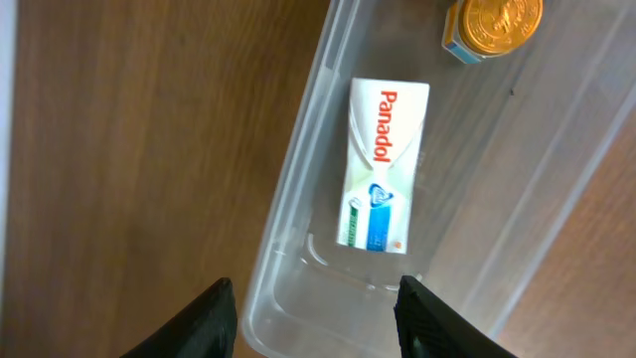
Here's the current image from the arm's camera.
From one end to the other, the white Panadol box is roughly 12.1cm.
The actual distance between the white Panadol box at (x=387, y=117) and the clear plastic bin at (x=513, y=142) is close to 10.1cm.
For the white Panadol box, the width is 4.7cm.
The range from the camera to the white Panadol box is 21.9cm.
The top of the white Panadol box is 3.6cm above the work surface.
